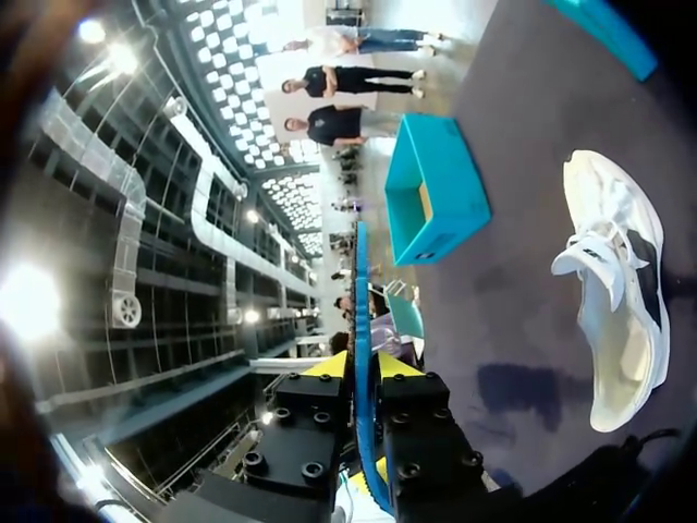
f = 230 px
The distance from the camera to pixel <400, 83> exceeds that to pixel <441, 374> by 5.5 feet.
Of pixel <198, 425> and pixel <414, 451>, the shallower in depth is pixel <414, 451>.
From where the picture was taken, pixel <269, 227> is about 22.7 feet away.
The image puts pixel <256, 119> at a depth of 14.4 feet.
